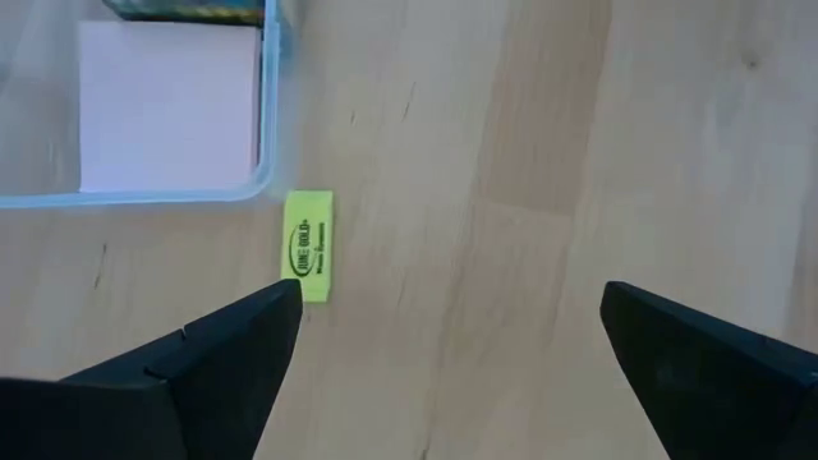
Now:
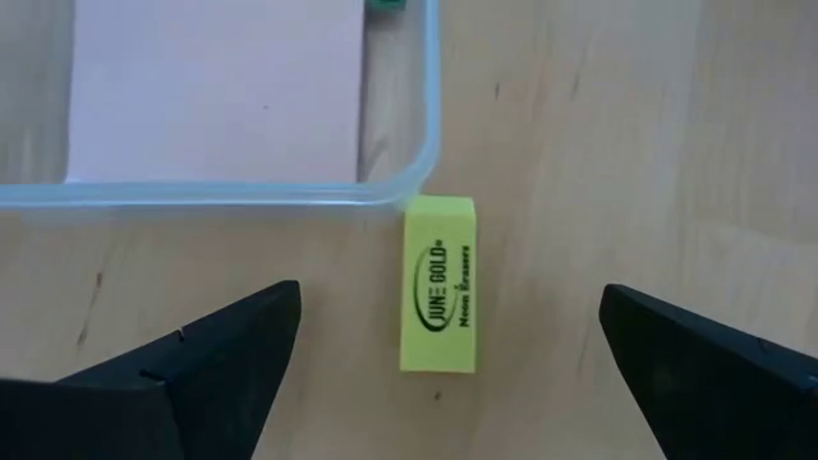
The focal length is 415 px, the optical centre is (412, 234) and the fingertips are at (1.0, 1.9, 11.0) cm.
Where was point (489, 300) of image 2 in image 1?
[339, 257]
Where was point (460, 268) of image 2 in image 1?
[318, 237]
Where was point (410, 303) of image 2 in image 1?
[287, 259]
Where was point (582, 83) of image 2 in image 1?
[410, 109]
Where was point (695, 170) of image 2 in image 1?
[489, 167]
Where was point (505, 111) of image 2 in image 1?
[356, 131]
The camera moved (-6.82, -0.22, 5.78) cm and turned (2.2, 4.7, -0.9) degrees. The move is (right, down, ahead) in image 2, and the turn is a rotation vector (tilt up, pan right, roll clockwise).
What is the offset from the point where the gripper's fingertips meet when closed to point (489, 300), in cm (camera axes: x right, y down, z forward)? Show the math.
Match in image 1: (339, 257)
Lens distortion: small
Without the rotation = (339, 257) rotated by (-2.2, -4.7, 0.9) degrees = (303, 272)
Disparity in x = 303 - 489 = -186 px
Pixels from centre = 303 - 412 = -109 px
Depth = (focal length · move right - pixels from centre · move ahead) / disparity = (415 · (-6.82) - (-109) · 5.78) / (-186) = (-2830.3 - (-630.02)) / (-186) = -2200.28 / (-186) = 11.8 cm
Right of the camera = (x - centre x) · depth / focal length = (489 - 412) · 11.8 / 415 = 2.2 cm
Down from the camera = (y - centre y) · depth / focal length = (300 - 234) · 11.8 / 415 = 1.9 cm
Offset = (right, down, depth) - fingertips = (2.2, 1.9, 11.8) - (1.0, 1.9, 11.0) = (1.2, 0.0, 0.8) cm
Between the fingers? maybe
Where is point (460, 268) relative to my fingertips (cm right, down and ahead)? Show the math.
Match in image 1: (318, 237)
Lens distortion: small
Without the rotation = (318, 237) rotated by (-2.2, -4.7, 0.9) degrees = (281, 251)
Disparity in x = 281 - 460 = -179 px
Pixels from centre = 281 - 412 = -131 px
Depth = (focal length · move right - pixels from centre · move ahead) / disparity = (415 · (-6.82) - (-131) · 5.78) / (-179) = (-2830.3 - (-757.18)) / (-179) = -2073.12 / (-179) = 11.6 cm
Right of the camera = (x - centre x) · depth / focal length = (460 - 412) · 11.6 / 415 = 1.3 cm
Down from the camera = (y - centre y) · depth / focal length = (268 - 234) · 11.6 / 415 = 1.0 cm
Offset = (right, down, depth) - fingertips = (1.3, 1.0, 11.6) - (1.0, 1.9, 11.0) = (0.3, -0.9, 0.6) cm
Between the fingers? maybe
